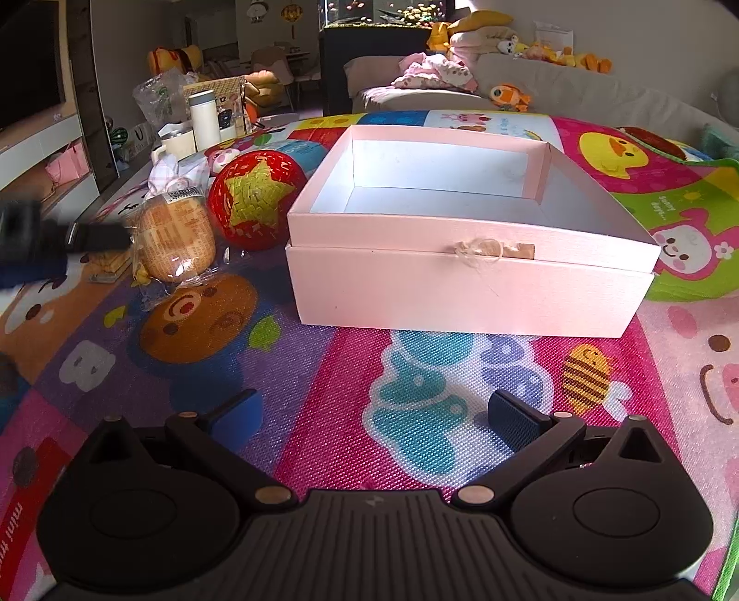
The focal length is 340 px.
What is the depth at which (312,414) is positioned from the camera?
14.9 cm

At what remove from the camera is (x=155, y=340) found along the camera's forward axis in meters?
0.183

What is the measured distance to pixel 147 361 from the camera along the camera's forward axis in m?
0.170

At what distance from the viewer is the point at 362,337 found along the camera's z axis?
0.605ft

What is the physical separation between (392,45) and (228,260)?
7.736ft

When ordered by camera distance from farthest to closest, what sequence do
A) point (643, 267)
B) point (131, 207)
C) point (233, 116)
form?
1. point (233, 116)
2. point (131, 207)
3. point (643, 267)

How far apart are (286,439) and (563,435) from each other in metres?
0.112

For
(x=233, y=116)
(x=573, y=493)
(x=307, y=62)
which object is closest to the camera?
(x=573, y=493)

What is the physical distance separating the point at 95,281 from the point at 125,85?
3722 mm

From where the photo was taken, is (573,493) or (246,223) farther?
(246,223)

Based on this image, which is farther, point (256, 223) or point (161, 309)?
point (256, 223)

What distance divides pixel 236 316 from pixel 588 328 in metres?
0.210

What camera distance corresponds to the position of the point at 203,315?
0.199m

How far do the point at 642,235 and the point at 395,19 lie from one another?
8.644ft

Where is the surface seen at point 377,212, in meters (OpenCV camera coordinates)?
(0.002, -0.086, 0.287)

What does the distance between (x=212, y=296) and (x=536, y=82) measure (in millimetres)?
1582

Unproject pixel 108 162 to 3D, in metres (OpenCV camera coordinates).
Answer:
(-2.250, -1.258, 2.038)

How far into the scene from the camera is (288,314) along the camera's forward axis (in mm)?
199

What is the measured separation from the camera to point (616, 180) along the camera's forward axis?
1.098 ft

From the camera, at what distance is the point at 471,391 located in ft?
0.516

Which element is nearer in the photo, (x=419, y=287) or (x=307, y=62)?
(x=419, y=287)

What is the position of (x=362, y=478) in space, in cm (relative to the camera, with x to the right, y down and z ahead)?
(-0.5, 6.7, 12.7)

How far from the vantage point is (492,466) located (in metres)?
0.128
